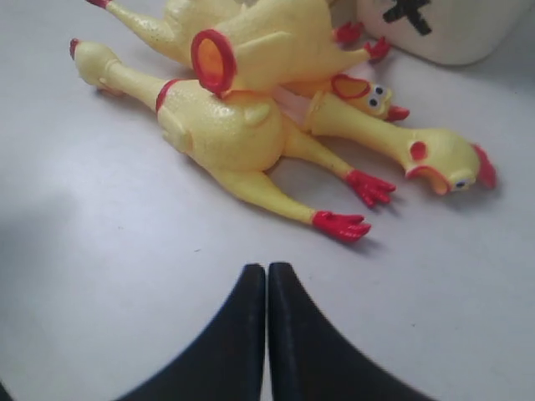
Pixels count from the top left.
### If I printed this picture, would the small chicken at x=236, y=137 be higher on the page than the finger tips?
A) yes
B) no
A

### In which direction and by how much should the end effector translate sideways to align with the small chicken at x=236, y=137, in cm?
left: 2.0 centimeters

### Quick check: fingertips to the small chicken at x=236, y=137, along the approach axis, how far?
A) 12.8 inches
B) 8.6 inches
B

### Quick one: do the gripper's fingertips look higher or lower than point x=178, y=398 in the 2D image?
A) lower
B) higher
B

